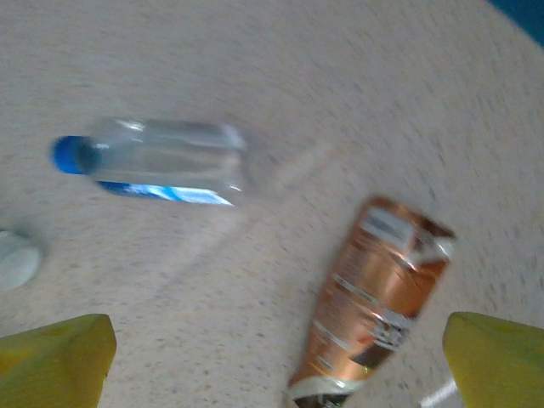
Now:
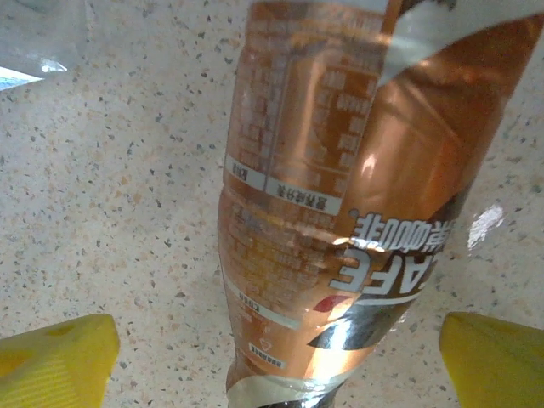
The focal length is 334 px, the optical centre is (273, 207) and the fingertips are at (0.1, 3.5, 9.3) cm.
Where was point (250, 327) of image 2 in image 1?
[322, 347]
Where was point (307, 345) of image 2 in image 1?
[348, 358]
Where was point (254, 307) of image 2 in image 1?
[329, 336]
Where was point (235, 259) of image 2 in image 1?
[327, 313]
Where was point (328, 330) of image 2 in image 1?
[359, 352]
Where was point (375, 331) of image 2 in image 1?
[377, 360]
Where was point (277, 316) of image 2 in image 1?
[339, 341]
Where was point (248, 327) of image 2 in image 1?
[321, 347]
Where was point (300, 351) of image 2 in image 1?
[343, 361]
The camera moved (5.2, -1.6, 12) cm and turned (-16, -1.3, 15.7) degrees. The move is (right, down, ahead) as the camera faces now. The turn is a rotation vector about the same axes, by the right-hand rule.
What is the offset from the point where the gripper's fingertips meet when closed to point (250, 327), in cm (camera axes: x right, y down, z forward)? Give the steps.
Same point in image 1: (322, 347)
Lens distortion: small
Without the rotation = (322, 347) rotated by (16, 1.3, -15.7) degrees = (348, 230)
Shift in x = 348 - 250 = 98 px
Pixels from centre = 348 - 273 = 75 px
Depth = (focal length · move right - pixels from centre · move ahead) / shift = (334 · 5.2 - 75 · 12) / 98 = (1736.8 - 900) / 98 = 836.8 / 98 = 8.5 cm
Right of the camera = (x - centre x) · depth / focal length = (250 - 273) · 8.5 / 334 = -0.6 cm
Down from the camera = (y - centre y) · depth / focal length = (327 - 207) · 8.5 / 334 = 3.1 cm
From the fingertips = (right, down, depth) - fingertips = (-0.6, 3.1, 8.5) - (0.1, 3.5, 9.3) = (-0.7, -0.4, -0.8) cm
If I closed now, would that point be between the fingertips? yes
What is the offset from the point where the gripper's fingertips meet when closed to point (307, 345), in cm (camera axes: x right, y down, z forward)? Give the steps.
Same point in image 1: (348, 358)
Lens distortion: small
Without the rotation = (348, 358) rotated by (16, 1.3, -15.7) degrees = (374, 233)
Shift in y = 233 - 345 = -112 px
Pixels from centre = 233 - 207 = 26 px
Depth = (focal length · move down - pixels from centre · move ahead) / shift = (334 · (-1.6) - 26 · 12) / (-112) = (-534.4 - 312) / (-112) = -846.4 / (-112) = 7.6 cm
Right of the camera = (x - centre x) · depth / focal length = (307 - 273) · 7.6 / 334 = 0.8 cm
Down from the camera = (y - centre y) · depth / focal length = (345 - 207) · 7.6 / 334 = 3.1 cm
From the fingertips = (right, down, depth) - fingertips = (0.8, 3.1, 7.6) - (0.1, 3.5, 9.3) = (0.7, -0.4, -1.7) cm
If I closed now, would that point be between the fingertips? maybe
